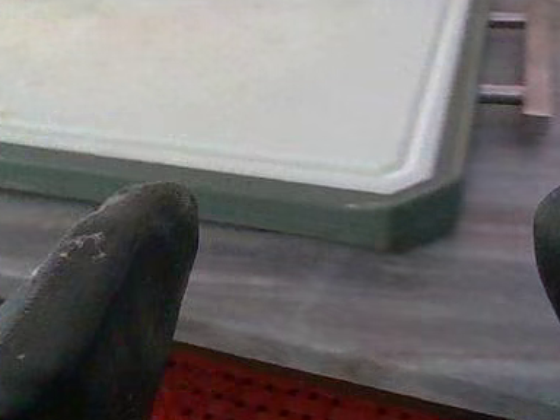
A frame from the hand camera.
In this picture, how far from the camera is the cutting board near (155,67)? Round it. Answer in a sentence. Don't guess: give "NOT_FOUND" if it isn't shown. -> It's roughly 29 centimetres from the lens.
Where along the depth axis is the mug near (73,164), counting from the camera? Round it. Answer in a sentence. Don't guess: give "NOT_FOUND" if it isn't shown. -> NOT_FOUND
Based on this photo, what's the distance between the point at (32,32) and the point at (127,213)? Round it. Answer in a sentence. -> It's about 31 centimetres.
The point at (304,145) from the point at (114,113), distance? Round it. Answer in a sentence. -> It comes to 9 centimetres.
